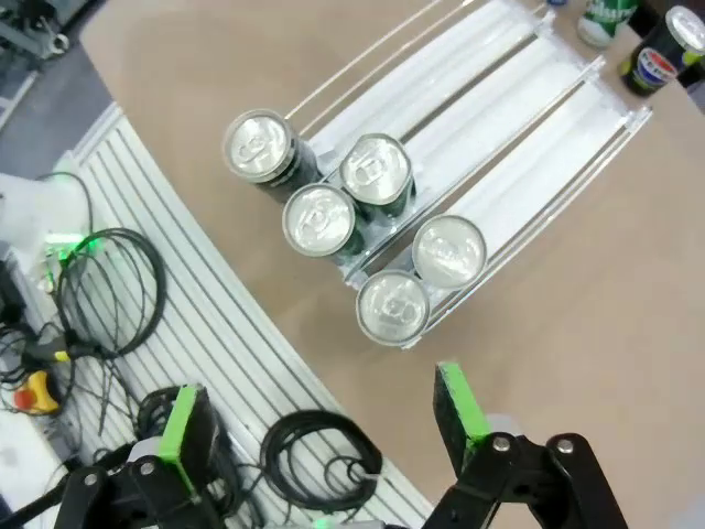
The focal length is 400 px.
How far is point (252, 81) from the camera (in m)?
0.431
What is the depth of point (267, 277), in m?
0.426
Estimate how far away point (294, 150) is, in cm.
28.2
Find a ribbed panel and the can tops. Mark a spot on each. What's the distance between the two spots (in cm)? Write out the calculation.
Ribbed panel: at (166, 298), depth ≈ 60.0 cm
Can tops: at (318, 217), depth ≈ 27.5 cm
Offset in the image plane ≈ 28.8 cm
Depth offset = 60.0 - 27.5 = 32.5 cm
Total distance = sqrt(offset in the image plane^2 + depth offset^2) = sqrt(28.8^2 + 32.5^2) = 43.4 cm
